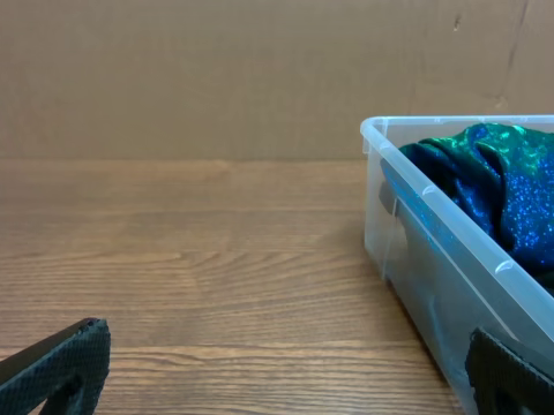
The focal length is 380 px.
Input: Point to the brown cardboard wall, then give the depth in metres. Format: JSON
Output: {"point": [206, 69], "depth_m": 0.55}
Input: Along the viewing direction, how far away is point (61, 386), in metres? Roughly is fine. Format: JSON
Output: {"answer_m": 0.08}
